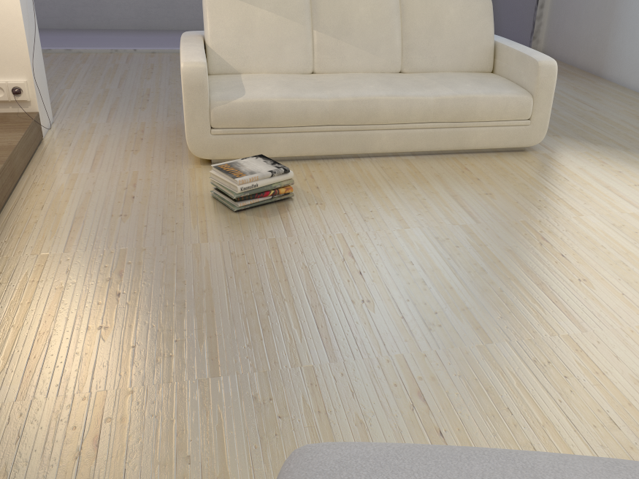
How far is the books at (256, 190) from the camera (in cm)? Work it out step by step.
Edge pixels: (210, 181), (293, 183)
Physical span ≈ 40.5 cm
Span in pixels = √((293 − 210)² + (183 − 181)²) = 83 px
Focal length ≈ 650 px
Depth = focal length × physical span / span in pixels = 650 × 40.5 / 83 = 317.2 cm
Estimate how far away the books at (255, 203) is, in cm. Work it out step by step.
Edge pixels: (211, 194), (293, 196)
Physical span ≈ 40.5 cm
Span in pixels = √((293 − 211)² + (196 − 194)²) = 82 px
Depth = focal length × physical span / span in pixels = 650 × 40.5 / 82 = 321.0 cm
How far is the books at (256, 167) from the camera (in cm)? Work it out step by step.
Edge pixels: (212, 166), (290, 171)
Physical span ≈ 37.4 cm
Span in pixels = √((290 − 212)² + (171 − 166)²) = 78 px
Depth = focal length × physical span / span in pixels = 650 × 37.4 / 78 = 311.7 cm
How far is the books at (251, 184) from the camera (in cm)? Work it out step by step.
Edge pixels: (210, 177), (292, 177)
Physical span ≈ 39.9 cm
Span in pixels = 292 − 210 = 82 px
Depth = focal length × physical span / span in pixels = 650 × 39.9 / 82 = 316.3 cm
